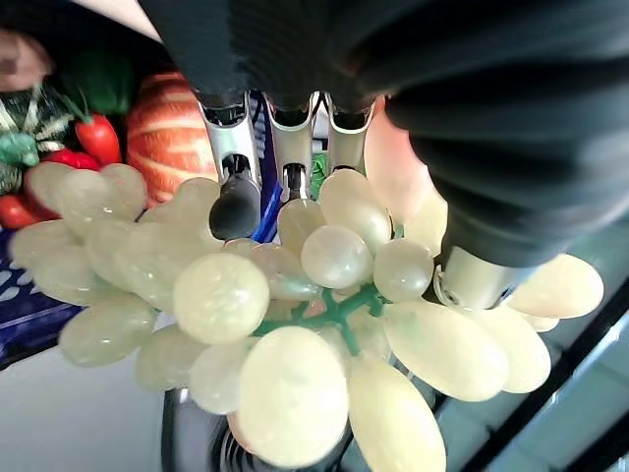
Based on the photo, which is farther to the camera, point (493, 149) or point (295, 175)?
point (295, 175)

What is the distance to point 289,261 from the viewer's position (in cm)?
10.3

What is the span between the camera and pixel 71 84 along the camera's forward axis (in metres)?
0.329

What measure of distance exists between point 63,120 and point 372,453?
46.7 centimetres

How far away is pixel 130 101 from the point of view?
37.3 centimetres

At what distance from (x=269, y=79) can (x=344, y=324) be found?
0.242ft

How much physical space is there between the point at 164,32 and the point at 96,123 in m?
0.395

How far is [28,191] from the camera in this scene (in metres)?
0.374

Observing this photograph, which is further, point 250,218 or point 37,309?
point 37,309

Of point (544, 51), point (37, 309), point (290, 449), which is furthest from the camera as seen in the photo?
point (37, 309)

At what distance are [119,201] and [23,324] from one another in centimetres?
30.5

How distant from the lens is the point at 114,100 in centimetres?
35.8

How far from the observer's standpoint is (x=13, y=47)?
271mm

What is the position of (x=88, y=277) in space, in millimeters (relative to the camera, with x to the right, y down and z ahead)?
(-80, 7, 108)

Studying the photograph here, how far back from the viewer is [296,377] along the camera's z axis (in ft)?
0.277

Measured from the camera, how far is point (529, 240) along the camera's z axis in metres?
0.061

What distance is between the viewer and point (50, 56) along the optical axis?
12.08 inches

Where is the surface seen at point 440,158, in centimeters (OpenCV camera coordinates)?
(2.4, -1.9, 6.1)

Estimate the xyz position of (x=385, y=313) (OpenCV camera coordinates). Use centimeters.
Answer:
(2.1, 1.8, 10.0)

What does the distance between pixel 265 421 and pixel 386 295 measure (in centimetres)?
4.9

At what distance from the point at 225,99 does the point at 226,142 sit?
2.1 cm

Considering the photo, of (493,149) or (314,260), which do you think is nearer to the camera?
(493,149)

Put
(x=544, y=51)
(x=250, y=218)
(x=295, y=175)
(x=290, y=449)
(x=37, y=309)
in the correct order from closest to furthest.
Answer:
(x=544, y=51)
(x=290, y=449)
(x=250, y=218)
(x=295, y=175)
(x=37, y=309)
